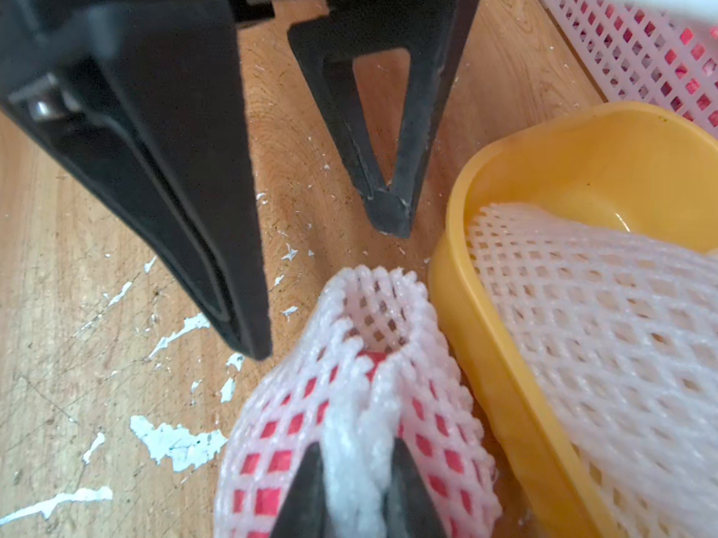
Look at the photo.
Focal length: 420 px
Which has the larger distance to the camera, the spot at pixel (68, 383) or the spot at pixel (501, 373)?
spot at pixel (68, 383)
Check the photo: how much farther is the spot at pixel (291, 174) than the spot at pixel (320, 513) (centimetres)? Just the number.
15.6
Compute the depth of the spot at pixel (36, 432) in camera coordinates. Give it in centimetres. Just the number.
17.2
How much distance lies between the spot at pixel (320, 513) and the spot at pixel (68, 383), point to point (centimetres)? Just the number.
15.3
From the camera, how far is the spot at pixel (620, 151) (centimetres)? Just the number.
22.6
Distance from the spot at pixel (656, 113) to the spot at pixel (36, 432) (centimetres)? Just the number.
31.1
